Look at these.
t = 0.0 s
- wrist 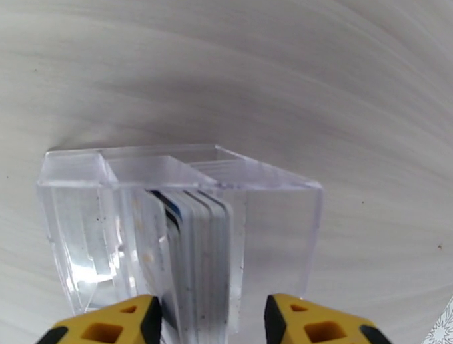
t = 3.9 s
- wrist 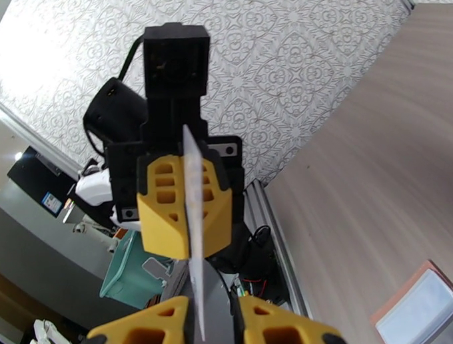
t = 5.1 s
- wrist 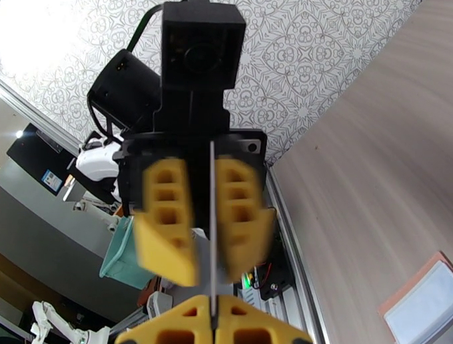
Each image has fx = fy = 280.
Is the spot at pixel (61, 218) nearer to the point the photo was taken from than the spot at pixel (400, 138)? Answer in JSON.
{"value": false}
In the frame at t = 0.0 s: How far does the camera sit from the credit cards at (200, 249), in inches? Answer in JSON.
{"value_in": 2.7}
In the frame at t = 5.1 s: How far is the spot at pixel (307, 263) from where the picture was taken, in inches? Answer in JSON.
{"value_in": 16.9}
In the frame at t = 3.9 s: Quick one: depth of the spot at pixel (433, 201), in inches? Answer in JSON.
{"value_in": 11.6}
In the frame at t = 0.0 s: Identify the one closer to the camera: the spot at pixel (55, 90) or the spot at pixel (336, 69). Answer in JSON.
{"value": "spot at pixel (55, 90)"}
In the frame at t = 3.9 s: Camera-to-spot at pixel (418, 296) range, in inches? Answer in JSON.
{"value_in": 9.2}
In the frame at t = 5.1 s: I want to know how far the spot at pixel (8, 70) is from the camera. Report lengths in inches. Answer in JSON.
{"value_in": 23.0}
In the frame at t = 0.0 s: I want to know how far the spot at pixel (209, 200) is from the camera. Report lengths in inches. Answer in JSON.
{"value_in": 2.8}
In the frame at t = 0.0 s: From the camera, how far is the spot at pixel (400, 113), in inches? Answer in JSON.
{"value_in": 6.1}
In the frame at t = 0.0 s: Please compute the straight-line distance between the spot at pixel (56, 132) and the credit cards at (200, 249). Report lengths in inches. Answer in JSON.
{"value_in": 3.9}
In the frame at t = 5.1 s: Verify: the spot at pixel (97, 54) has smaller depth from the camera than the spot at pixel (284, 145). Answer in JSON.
{"value": true}
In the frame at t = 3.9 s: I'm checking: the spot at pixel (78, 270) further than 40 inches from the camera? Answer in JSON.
{"value": true}
